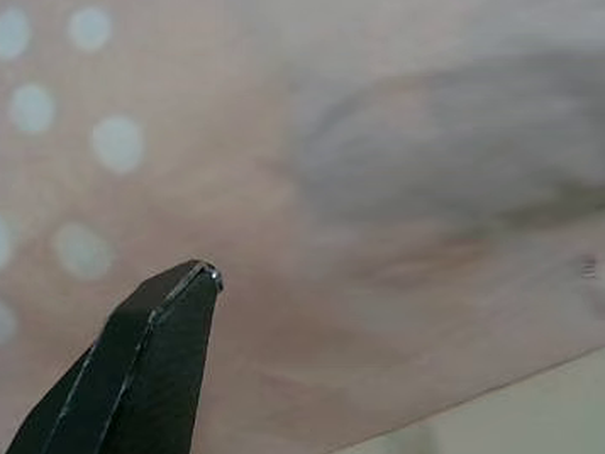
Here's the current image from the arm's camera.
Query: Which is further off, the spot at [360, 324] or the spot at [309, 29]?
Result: spot at [360, 324]
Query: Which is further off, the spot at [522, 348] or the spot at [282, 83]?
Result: spot at [522, 348]
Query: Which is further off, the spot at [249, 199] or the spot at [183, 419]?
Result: spot at [249, 199]
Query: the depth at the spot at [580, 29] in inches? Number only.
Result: 6.2
